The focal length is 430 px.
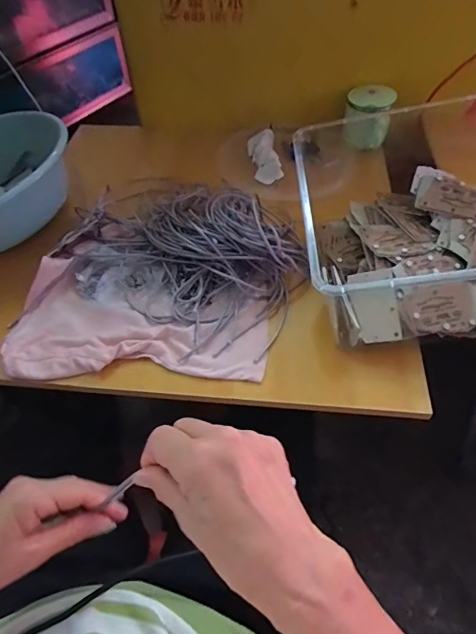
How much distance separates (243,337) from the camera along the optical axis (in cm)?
53.6

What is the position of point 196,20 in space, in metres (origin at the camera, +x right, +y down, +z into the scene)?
(-0.067, -0.480, 0.694)

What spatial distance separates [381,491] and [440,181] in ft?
2.116

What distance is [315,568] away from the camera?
0.227 m

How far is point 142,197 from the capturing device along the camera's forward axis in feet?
2.328

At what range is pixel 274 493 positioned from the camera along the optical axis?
0.796 feet

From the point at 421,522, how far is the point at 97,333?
767 mm

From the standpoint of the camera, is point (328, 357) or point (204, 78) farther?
point (204, 78)

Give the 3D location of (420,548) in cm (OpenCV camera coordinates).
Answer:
(36.2, 45.8, 85.5)

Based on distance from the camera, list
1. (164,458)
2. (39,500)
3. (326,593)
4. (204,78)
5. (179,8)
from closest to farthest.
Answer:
(326,593) → (164,458) → (39,500) → (179,8) → (204,78)

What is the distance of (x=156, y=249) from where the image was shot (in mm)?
607

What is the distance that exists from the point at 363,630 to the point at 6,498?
264 mm

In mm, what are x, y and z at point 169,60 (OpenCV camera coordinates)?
(-115, -434, 725)

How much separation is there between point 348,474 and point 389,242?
0.568 m

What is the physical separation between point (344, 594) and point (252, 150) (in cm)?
70.4

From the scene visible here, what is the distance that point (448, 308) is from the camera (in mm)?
490

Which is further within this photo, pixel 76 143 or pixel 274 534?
pixel 76 143

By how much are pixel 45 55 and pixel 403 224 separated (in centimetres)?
131.2

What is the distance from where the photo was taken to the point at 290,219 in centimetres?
63.8

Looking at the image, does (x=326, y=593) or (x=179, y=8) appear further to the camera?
(x=179, y=8)

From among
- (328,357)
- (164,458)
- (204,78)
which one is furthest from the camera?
(204,78)

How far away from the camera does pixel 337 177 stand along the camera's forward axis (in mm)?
721

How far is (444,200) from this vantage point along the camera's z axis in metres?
0.578
